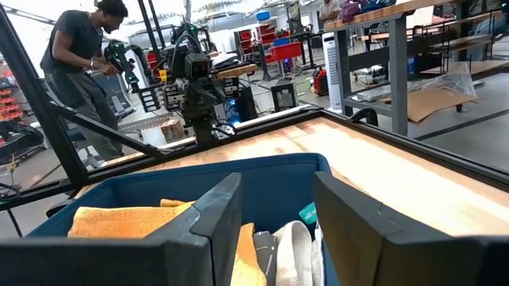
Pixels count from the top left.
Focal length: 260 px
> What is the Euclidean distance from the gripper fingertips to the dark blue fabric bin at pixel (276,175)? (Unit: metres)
The distance from the fingertips to the dark blue fabric bin at pixel (276,175) is 0.179 metres.
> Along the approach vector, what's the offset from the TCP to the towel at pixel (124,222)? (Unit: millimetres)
Only counting the approach direction, the towel at pixel (124,222) is forward of the fingertip plane by 135 millimetres.
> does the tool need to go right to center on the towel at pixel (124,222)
No.
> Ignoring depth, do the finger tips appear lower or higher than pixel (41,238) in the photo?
In the photo, the finger tips appear higher than pixel (41,238).
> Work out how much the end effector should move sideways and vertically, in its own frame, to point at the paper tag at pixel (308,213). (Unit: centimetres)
To center the paper tag at pixel (308,213) on the tool axis, the gripper moves 4.5 centimetres to the right and 10.5 centimetres down.
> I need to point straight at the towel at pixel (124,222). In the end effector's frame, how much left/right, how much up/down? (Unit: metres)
To line the gripper up with the towel at pixel (124,222) in its own frame, it should move 0.151 metres to the left and 0.122 metres down.
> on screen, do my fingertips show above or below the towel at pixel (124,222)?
In the picture, the fingertips are above the towel at pixel (124,222).
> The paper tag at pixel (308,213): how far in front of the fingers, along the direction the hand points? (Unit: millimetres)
Moving straight along its axis, the tool tip reaches the level of the paper tag at pixel (308,213) after 129 millimetres.
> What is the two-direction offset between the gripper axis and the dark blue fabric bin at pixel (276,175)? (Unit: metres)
The in-plane displacement from the gripper axis to the dark blue fabric bin at pixel (276,175) amounts to 0.014 metres to the right and 0.077 metres down.
